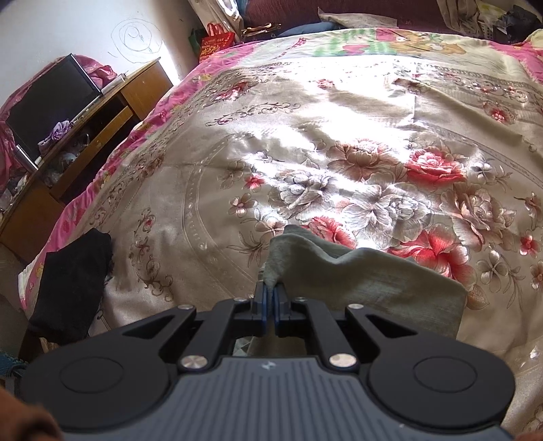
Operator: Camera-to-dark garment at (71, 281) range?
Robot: Around 37.0 centimeters
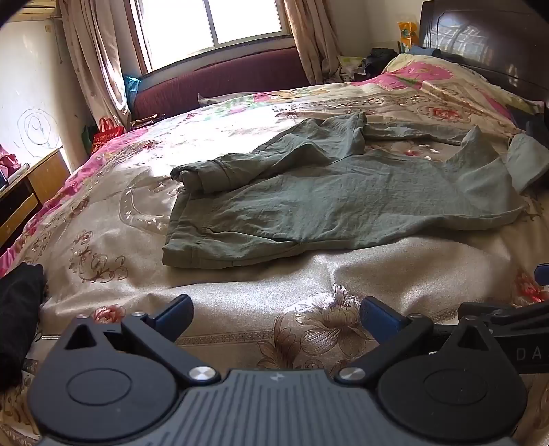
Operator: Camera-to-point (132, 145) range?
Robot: Around 84.6 centimeters
